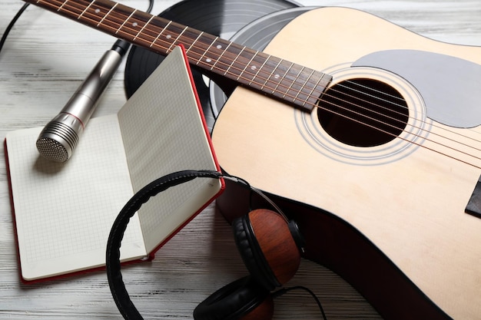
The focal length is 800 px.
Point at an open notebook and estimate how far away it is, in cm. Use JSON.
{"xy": [111, 178], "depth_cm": 90.1}
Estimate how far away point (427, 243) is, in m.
0.758
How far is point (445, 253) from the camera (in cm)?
75.3
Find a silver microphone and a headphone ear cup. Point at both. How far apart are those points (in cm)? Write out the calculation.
Silver microphone: at (79, 108), depth ≈ 91.4 cm
Headphone ear cup: at (267, 247), depth ≈ 76.3 cm
Gap in the image plane ≈ 25.2 cm
Depth gap = 91.4 - 76.3 = 15.1 cm
Total distance = √(gap in the image plane² + depth gap²) = √(25.2² + 15.1²) = 29.4 cm
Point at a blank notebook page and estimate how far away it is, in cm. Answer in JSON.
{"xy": [167, 146], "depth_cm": 84.4}
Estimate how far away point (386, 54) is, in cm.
86.7
